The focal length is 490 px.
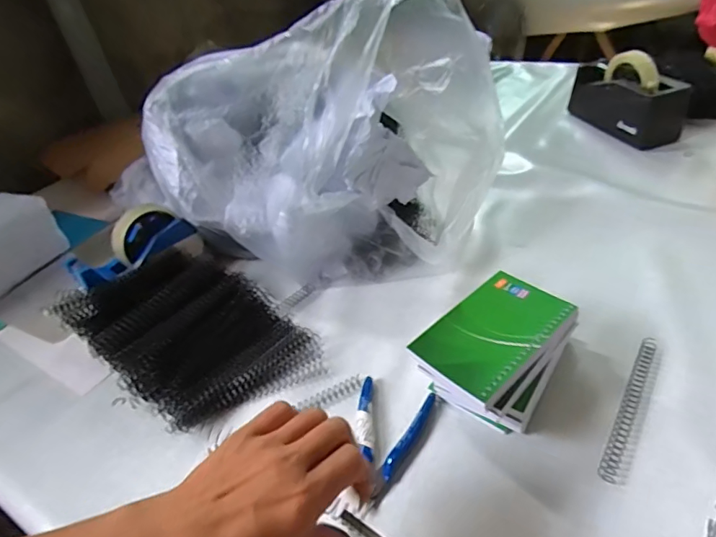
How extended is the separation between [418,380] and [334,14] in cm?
41.9

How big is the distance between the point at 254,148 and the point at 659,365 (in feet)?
1.62

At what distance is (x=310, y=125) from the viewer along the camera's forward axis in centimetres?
51.9

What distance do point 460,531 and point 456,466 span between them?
0.161 ft

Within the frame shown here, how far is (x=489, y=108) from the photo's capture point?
62.4cm

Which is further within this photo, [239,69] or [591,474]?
[239,69]

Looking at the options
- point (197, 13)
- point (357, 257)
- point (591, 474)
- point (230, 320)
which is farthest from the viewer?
point (197, 13)

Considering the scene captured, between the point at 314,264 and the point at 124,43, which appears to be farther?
the point at 124,43

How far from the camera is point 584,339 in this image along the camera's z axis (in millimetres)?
487

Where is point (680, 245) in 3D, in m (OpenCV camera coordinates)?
(0.388, -0.028, 0.579)

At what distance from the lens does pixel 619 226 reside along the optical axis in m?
0.64

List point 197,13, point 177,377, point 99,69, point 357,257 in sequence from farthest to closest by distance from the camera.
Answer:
point 197,13
point 99,69
point 357,257
point 177,377

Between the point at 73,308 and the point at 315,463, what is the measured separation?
1.337 feet

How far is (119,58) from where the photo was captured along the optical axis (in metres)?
1.11

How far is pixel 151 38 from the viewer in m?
1.17

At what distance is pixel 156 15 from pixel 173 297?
91.3 centimetres

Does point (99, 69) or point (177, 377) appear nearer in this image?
point (177, 377)

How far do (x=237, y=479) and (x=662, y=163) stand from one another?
75.8cm

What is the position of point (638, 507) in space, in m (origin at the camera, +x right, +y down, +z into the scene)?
(0.207, 0.176, 0.363)

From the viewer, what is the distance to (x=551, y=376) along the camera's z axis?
1.471 ft

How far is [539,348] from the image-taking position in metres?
0.39

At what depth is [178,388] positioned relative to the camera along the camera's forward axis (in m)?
0.50

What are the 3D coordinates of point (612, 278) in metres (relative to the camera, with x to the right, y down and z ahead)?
(0.289, 0.011, 0.550)
